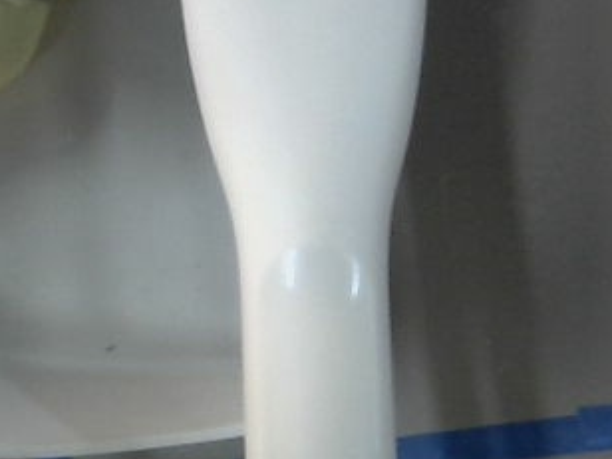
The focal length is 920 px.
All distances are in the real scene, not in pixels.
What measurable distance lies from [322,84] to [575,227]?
96mm

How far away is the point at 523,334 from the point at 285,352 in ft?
0.32

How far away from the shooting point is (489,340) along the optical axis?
0.23 m

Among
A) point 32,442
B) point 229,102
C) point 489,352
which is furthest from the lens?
point 489,352

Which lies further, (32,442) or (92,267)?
(92,267)

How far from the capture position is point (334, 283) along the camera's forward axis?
15.2cm

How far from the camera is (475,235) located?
0.23 m

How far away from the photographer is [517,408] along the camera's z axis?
0.23 m

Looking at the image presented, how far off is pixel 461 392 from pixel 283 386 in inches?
3.79

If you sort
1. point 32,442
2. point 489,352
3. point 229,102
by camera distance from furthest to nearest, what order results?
point 489,352 > point 32,442 > point 229,102

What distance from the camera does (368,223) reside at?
0.16m

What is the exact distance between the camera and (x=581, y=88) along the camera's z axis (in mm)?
220

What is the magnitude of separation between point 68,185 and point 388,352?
4.29 inches

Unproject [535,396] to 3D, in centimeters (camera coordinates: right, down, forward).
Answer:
(5.7, 4.1, 22.8)

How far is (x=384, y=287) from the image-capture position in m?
0.16

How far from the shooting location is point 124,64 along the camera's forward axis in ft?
0.73

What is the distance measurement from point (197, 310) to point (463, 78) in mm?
85

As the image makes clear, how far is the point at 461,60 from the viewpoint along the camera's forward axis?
0.22m

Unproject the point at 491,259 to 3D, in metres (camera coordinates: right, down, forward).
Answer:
(0.045, 0.007, 0.226)

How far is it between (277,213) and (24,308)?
10.5 centimetres

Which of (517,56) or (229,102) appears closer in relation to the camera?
(229,102)

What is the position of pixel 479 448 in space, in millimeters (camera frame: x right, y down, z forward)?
(44, 55, 231)
